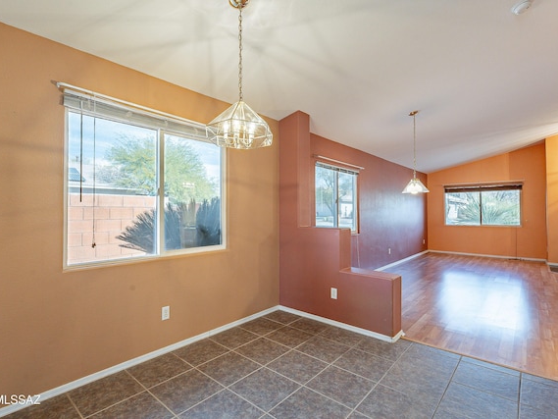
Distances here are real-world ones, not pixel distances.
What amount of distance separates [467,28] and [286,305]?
3.36 m

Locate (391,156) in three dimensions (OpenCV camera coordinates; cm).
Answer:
(247, -117, 623)

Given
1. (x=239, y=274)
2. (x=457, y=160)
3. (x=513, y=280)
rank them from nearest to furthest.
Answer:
(x=239, y=274)
(x=513, y=280)
(x=457, y=160)

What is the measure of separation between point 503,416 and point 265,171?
2933 millimetres

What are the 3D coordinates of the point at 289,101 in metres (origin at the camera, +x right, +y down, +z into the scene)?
(0.12, -1.25, 3.24)

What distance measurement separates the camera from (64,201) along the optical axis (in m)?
1.95

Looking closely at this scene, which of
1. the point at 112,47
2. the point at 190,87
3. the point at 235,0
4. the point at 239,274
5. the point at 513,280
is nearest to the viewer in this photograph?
the point at 235,0

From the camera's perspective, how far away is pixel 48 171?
1868 mm

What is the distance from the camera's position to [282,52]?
2370mm

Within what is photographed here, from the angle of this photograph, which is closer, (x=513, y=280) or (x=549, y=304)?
(x=549, y=304)

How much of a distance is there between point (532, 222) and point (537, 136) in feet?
7.65

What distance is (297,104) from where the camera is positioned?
3345mm

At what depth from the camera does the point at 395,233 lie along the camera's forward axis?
6756 millimetres

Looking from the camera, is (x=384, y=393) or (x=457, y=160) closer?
(x=384, y=393)

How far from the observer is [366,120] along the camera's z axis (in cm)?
398

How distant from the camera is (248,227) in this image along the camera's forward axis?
3.30 meters

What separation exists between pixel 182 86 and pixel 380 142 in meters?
3.72

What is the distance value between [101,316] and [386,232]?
5.70 meters

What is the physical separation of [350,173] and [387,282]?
281 cm

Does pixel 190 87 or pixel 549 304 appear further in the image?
pixel 549 304

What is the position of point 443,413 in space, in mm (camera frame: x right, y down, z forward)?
(1056, 1312, 1831)

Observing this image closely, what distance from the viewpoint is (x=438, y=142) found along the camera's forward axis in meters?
5.52

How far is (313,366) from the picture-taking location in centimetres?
234
